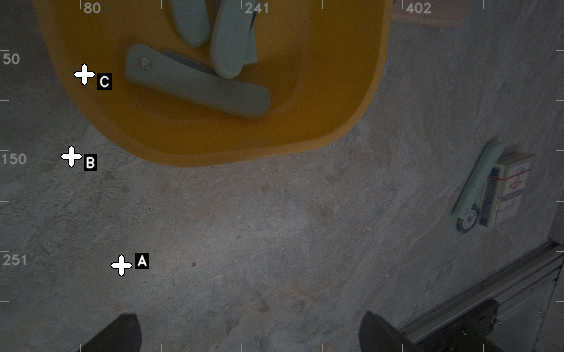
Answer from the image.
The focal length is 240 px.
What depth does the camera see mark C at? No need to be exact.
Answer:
0.09m
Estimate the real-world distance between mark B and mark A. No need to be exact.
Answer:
0.08m
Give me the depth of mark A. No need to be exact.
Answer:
0.17m
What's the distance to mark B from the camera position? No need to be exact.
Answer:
0.14m
